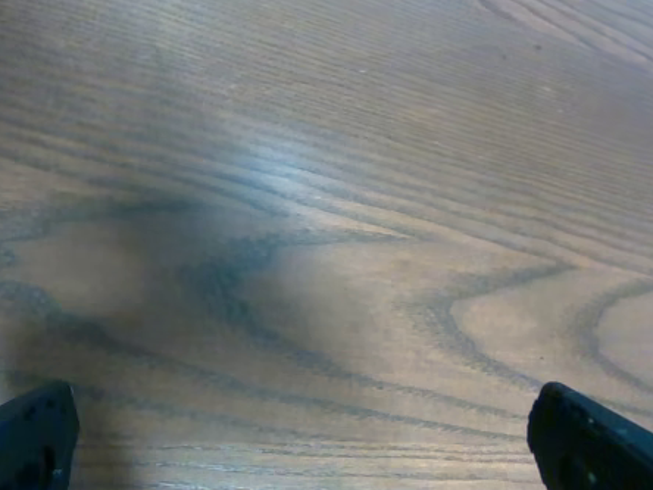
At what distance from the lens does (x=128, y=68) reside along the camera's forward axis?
0.215m

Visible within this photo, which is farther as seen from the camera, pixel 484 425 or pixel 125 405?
pixel 484 425

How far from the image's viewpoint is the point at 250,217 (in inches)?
8.56

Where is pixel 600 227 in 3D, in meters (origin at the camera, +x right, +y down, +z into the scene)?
(0.173, -0.011, 0.311)

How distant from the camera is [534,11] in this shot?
0.357 meters

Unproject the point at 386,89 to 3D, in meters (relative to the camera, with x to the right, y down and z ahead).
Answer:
(0.034, -0.089, 0.275)

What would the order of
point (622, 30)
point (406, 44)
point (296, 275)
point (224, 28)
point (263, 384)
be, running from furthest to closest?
point (622, 30) > point (406, 44) > point (224, 28) > point (296, 275) > point (263, 384)

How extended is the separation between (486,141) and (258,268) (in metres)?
0.167

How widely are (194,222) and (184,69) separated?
0.259 feet

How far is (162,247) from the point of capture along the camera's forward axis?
0.197 m

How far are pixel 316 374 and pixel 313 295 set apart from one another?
35 millimetres

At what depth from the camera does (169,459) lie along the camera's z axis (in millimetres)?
175

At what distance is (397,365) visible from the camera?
0.737 feet

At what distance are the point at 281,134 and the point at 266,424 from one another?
13.5 cm

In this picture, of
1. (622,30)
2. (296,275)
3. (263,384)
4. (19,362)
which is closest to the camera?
(19,362)

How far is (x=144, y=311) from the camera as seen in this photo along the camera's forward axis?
0.187 metres

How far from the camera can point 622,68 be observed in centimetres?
37.8

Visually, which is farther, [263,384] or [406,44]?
[406,44]

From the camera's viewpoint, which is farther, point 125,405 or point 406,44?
point 406,44

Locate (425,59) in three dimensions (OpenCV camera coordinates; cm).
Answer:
(6.1, -11.4, 29.5)

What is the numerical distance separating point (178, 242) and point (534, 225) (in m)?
0.205

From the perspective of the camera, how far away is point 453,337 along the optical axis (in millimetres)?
241

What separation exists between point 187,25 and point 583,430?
23.8 cm
